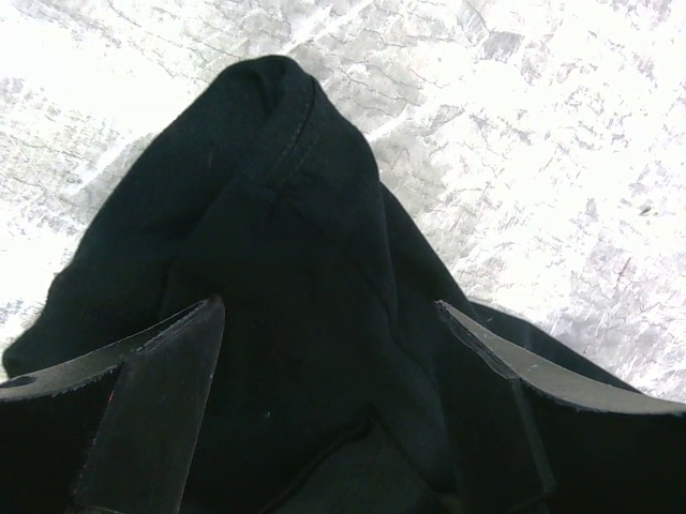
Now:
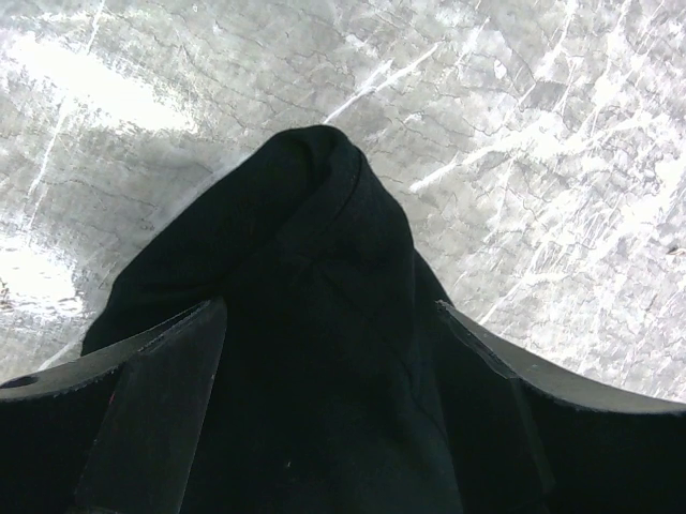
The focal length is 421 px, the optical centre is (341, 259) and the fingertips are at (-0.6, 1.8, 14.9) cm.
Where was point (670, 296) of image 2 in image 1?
[645, 259]
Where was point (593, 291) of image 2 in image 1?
[561, 253]
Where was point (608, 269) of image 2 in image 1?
[577, 230]
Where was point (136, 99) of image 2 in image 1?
[53, 43]
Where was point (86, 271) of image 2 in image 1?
[11, 226]
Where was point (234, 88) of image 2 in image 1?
[159, 34]
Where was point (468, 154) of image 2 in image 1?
[419, 107]
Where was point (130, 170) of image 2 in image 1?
[51, 120]
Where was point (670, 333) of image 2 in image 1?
[646, 298]
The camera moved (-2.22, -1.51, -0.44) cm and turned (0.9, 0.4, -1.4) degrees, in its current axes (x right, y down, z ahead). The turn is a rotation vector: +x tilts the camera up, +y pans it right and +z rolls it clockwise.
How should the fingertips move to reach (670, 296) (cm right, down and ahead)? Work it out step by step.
Same point in image 1: (645, 259)
Lens distortion: small
Without the rotation = (645, 259) rotated by (-0.9, -0.4, 1.4) degrees = (640, 273)
Parallax in x = 640 - 670 = -30 px
Pixels from centre = 640 - 341 = 299 px
Depth = (focal length · move right - pixels from centre · move ahead) / parallax = (421 · (-2.22) - 299 · (-0.44)) / (-30) = (-934.62 - (-131.56)) / (-30) = -803.06 / (-30) = 26.8 cm
Right of the camera ≈ 21.3 cm
Down from the camera ≈ 2.3 cm
Offset = (right, down, depth) - fingertips = (21.3, 2.3, 26.8) - (-0.6, 1.8, 14.9) = (21.9, 0.5, 11.9) cm
Between the fingers? no
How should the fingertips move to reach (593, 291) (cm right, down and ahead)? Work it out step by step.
Same point in image 1: (561, 253)
Lens distortion: small
Without the rotation = (561, 253) rotated by (-0.9, -0.4, 1.4) degrees = (557, 265)
Parallax in x = 557 - 593 = -36 px
Pixels from centre = 557 - 341 = 216 px
Depth = (focal length · move right - pixels from centre · move ahead) / parallax = (421 · (-2.22) - 216 · (-0.44)) / (-36) = (-934.62 - (-95.04)) / (-36) = -839.58 / (-36) = 23.3 cm
Right of the camera ≈ 14.1 cm
Down from the camera ≈ 1.8 cm
Offset = (right, down, depth) - fingertips = (14.1, 1.8, 23.3) - (-0.6, 1.8, 14.9) = (14.7, 0.0, 8.4) cm
Between the fingers? no
